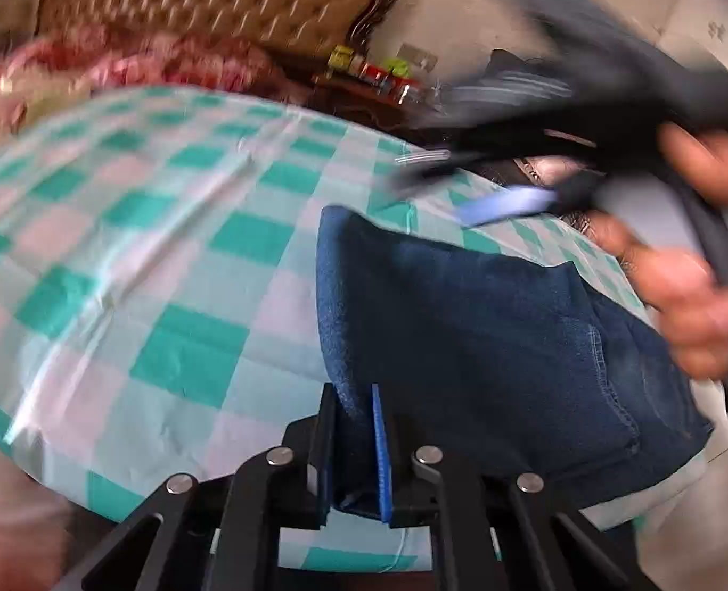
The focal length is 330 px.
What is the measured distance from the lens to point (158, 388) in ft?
0.459

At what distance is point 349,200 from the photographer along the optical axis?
32.4cm

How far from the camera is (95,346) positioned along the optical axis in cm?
13.7

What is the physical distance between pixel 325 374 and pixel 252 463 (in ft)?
0.376

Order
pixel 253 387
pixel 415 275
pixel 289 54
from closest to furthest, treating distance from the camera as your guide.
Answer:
pixel 253 387 → pixel 415 275 → pixel 289 54

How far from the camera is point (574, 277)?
0.353 meters

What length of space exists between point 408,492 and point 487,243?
0.346m

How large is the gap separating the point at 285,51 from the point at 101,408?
1485 millimetres

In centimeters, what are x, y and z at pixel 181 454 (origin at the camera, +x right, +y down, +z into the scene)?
(-8.5, 7.4, 12.3)

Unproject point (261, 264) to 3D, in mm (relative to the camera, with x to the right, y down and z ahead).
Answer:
(-72, -23, 223)

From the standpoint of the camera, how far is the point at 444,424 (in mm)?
169

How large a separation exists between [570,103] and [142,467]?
0.227 meters

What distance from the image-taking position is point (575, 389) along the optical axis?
229 millimetres

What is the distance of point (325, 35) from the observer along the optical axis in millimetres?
1053

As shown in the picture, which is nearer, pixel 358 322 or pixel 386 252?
pixel 358 322

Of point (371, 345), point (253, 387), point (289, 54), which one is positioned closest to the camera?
point (253, 387)

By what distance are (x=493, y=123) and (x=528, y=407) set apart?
0.613ft

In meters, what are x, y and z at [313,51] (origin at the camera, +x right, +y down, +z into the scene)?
(-0.203, -1.043, 1.099)

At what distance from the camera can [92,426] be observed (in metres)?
0.110

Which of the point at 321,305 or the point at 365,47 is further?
the point at 365,47

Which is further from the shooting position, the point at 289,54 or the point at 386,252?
the point at 289,54

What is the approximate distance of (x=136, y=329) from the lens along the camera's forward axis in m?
0.155

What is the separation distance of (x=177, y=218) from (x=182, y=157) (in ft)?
0.406
